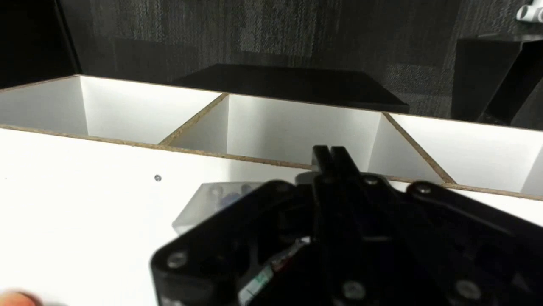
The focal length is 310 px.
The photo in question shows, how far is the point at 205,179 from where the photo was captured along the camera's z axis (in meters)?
0.324

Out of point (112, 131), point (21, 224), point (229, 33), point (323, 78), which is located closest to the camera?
point (21, 224)

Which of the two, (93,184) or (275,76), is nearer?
(93,184)

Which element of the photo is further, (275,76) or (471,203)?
(275,76)

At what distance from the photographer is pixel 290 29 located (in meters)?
0.996

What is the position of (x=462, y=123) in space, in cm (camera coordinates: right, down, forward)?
(34.3, -5.6, 56.5)

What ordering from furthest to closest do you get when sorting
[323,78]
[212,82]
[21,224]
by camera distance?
[323,78]
[212,82]
[21,224]

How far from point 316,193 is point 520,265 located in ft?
0.212

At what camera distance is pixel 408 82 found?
1.022 m

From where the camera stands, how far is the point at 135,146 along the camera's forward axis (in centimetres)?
32.0

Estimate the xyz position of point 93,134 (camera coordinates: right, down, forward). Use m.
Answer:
(-0.374, -0.041, 0.650)

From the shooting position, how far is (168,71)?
109.0 cm

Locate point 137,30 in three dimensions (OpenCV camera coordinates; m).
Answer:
(-0.454, -0.417, 1.047)

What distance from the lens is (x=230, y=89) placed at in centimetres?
65.7

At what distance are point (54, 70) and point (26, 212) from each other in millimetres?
873

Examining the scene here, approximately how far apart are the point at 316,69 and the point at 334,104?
0.476 meters

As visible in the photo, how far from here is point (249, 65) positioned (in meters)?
1.048

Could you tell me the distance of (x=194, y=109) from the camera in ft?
1.989

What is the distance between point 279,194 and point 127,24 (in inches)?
44.97

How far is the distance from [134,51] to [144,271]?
1.159 meters

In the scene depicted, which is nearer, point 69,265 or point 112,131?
point 69,265

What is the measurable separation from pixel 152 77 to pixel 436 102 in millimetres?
979

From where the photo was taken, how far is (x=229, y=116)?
0.612 meters
